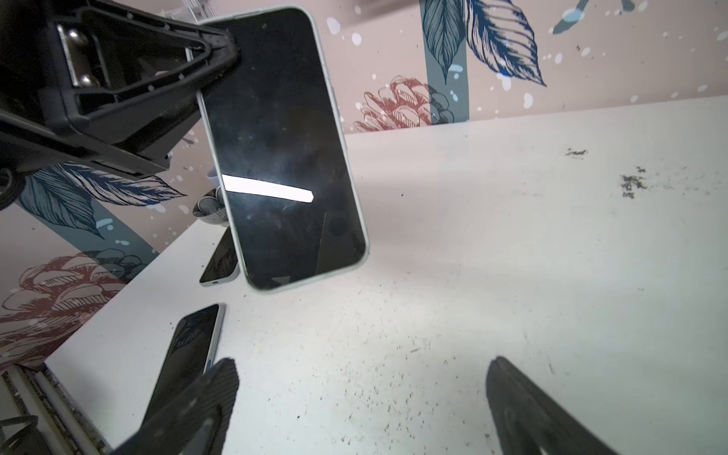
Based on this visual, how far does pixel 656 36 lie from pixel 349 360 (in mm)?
647

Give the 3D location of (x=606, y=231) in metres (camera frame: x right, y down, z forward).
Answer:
(0.289, 0.009, 0.303)

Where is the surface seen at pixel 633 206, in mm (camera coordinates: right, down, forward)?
(334, -19, 314)

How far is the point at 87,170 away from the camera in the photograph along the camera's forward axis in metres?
0.522

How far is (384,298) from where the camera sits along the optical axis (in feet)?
1.072

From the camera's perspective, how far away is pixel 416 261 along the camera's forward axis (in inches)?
13.88

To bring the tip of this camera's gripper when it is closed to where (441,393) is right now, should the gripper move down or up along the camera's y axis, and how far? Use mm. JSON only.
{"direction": "down", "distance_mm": 99}

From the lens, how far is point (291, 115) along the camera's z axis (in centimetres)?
14.7

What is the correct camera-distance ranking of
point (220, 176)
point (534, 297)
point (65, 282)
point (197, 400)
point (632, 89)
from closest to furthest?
point (197, 400) < point (220, 176) < point (534, 297) < point (632, 89) < point (65, 282)

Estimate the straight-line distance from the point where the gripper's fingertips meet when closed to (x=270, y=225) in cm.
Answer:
8.9

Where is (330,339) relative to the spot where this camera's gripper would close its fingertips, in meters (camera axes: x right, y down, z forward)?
(-0.038, 0.081, 0.216)

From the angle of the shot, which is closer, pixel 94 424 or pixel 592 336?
pixel 592 336

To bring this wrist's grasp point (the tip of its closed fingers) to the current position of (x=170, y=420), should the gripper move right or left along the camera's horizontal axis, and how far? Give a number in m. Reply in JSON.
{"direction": "left", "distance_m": 0.048}

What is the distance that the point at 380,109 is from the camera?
0.669m

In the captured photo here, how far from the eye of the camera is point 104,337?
17.18 inches

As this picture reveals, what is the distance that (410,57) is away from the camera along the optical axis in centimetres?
56.8

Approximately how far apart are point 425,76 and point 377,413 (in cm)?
59.9

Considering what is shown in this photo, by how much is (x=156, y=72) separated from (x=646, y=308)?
431 millimetres

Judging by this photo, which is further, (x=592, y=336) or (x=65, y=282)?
(x=65, y=282)

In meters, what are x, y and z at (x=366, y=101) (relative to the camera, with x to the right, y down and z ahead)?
(0.010, -0.299, 0.672)

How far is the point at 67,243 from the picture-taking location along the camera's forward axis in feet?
1.657

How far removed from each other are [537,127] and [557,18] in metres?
0.167

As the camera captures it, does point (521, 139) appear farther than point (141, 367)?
Yes

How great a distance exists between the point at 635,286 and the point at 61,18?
1.490 feet

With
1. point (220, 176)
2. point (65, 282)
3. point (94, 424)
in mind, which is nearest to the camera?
point (220, 176)

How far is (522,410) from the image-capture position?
74 millimetres
